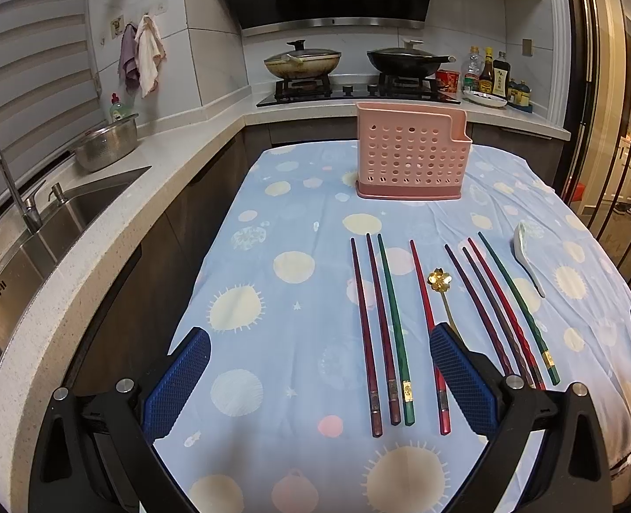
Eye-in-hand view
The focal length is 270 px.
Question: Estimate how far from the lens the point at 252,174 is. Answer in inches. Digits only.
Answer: 20.9

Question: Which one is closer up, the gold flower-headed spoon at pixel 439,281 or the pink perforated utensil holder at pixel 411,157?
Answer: gold flower-headed spoon

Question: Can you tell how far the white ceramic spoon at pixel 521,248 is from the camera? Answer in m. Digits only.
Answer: 0.294

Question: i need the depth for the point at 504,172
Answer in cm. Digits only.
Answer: 48.7

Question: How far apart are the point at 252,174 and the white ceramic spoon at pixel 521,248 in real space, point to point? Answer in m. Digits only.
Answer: 0.505

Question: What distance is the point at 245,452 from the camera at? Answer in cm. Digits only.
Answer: 16.9

